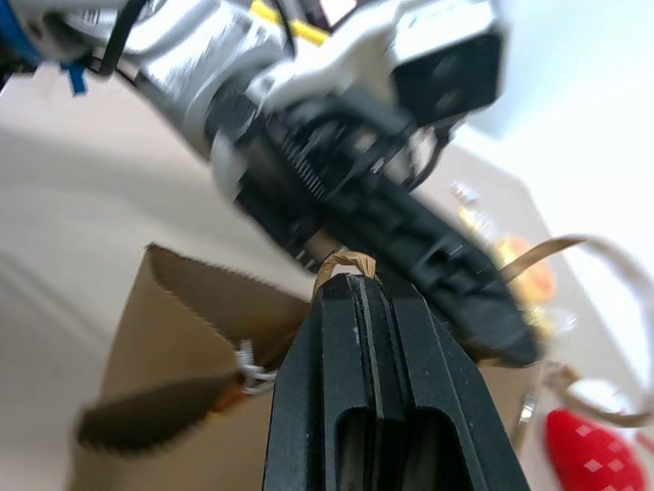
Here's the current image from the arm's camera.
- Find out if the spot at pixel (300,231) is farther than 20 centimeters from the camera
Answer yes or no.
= no
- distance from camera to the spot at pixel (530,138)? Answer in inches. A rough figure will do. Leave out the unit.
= 32
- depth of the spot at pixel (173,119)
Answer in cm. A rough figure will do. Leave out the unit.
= 18
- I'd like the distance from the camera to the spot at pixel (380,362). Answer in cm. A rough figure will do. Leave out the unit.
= 7
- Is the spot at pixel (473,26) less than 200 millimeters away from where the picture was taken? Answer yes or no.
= yes
